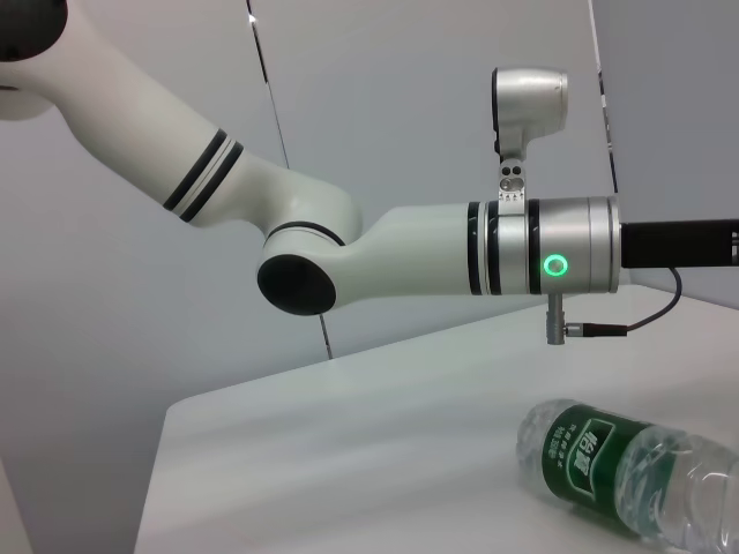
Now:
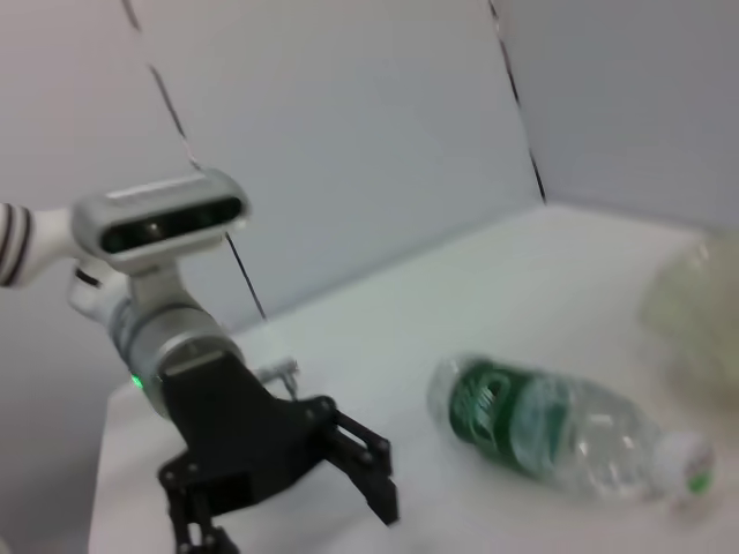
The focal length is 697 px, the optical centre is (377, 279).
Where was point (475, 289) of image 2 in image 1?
[557, 356]
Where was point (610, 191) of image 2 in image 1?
[707, 281]
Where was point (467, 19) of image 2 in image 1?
[578, 96]
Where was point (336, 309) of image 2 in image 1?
[406, 357]
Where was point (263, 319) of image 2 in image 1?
[329, 358]
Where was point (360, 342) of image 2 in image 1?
[432, 389]
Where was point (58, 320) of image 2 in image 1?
[133, 322]
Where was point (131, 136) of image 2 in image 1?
hidden
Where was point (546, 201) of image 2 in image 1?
[633, 287]
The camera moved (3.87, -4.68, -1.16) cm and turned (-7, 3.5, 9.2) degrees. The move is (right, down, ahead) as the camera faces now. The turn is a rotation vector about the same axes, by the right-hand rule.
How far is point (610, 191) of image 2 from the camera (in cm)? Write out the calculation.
Match in image 1: (707, 281)
Lens distortion: small
Without the rotation = (707, 281) rotated by (7, -3.5, -9.2) degrees = (649, 148)
Shift in y = 148 - 191 = -43 px
Pixels from centre = 148 - 279 = -131 px
Depth = (focal length * move down - pixels from centre * move ahead) / shift = (697 * (-4.68) - (-131) * (-1.16)) / (-43) = (-3261.96 - 151.96) / (-43) = -3413.92 / (-43) = 79.4 cm
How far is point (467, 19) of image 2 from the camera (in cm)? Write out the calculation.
Match in image 1: (578, 96)
Lens distortion: small
Without the rotation = (578, 96) rotated by (7, -3.5, -9.2) degrees = (501, -23)
Shift in y = -23 - 19 = -42 px
Pixels from centre = -23 - 279 = -302 px
Depth = (focal length * move down - pixels from centre * move ahead) / shift = (697 * (-4.68) - (-302) * (-1.16)) / (-42) = (-3261.96 - 350.32) / (-42) = -3612.28 / (-42) = 86.0 cm
